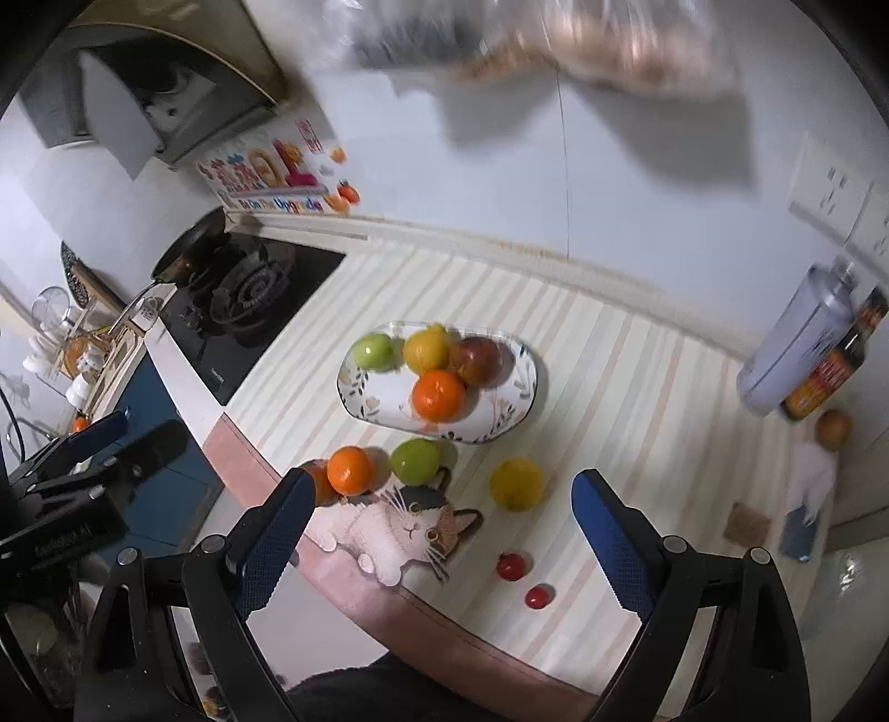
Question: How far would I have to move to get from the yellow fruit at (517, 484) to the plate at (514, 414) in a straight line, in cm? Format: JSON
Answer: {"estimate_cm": 9.5}

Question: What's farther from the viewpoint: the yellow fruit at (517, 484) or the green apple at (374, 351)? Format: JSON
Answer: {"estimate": "green apple"}

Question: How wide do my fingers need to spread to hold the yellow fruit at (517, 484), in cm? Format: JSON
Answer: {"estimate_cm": 5.8}

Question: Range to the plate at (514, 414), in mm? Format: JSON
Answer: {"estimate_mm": 401}

